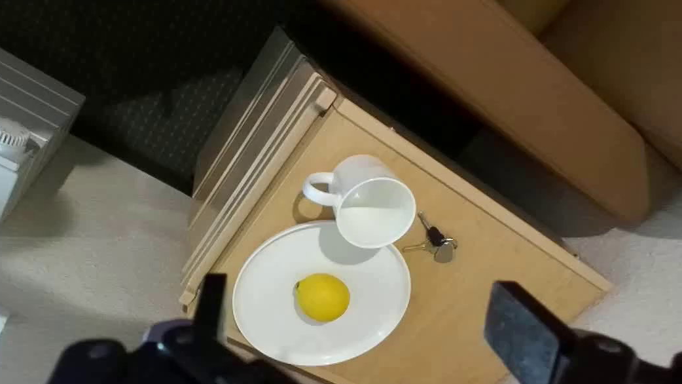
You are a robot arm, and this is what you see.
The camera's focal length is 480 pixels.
(1) Suppose the nightstand at (461,322) stays put and the lemon at (322,297) is blown toward it. Would the lemon at (322,297) drift to the right in the photo?
Solution: yes
(2) To carry the nightstand at (461,322) over to the lemon at (322,297), should the arm head toward the left side of the frame?
Solution: yes
